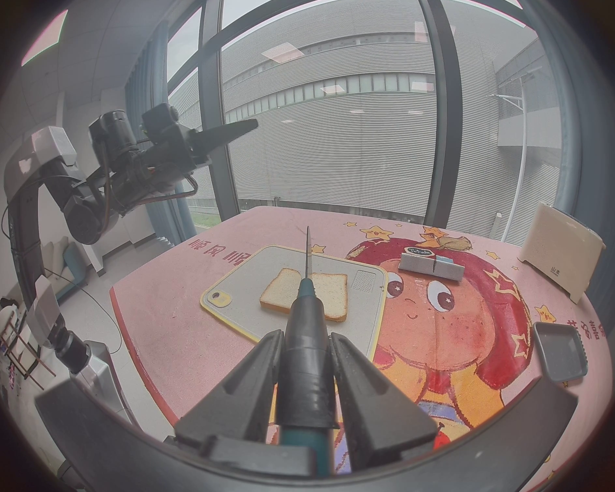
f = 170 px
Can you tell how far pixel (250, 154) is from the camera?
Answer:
111.4 cm
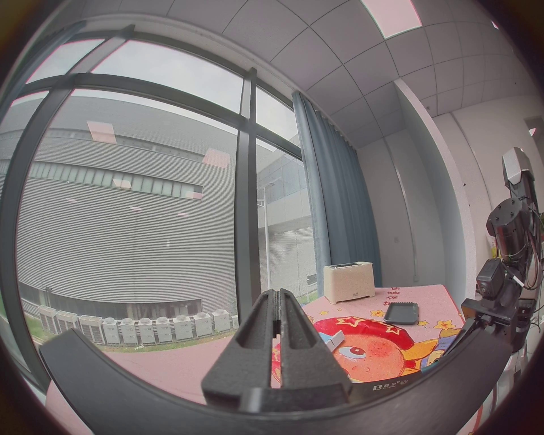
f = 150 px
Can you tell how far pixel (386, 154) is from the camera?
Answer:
214.4 cm
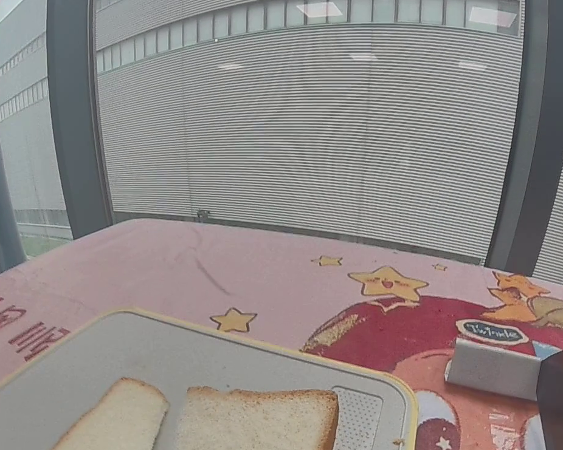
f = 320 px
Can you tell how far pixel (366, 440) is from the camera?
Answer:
12.8 cm
